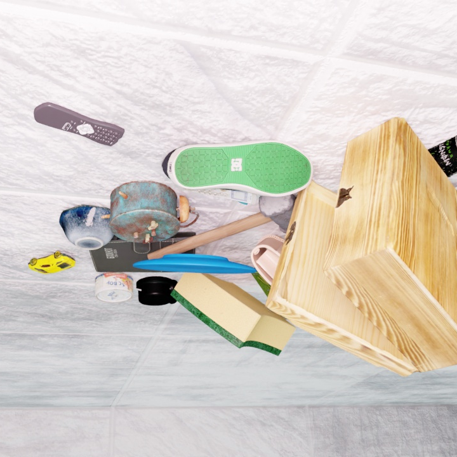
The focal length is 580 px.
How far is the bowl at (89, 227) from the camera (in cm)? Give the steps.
Endpoints: (59, 223), (109, 223)
True size ≈ 8.9 cm
Size in pixels = 109 - 59 = 50 px
Depth = focal length · true size / size in pixels = 580 · 8.9 / 50 = 103.2 cm
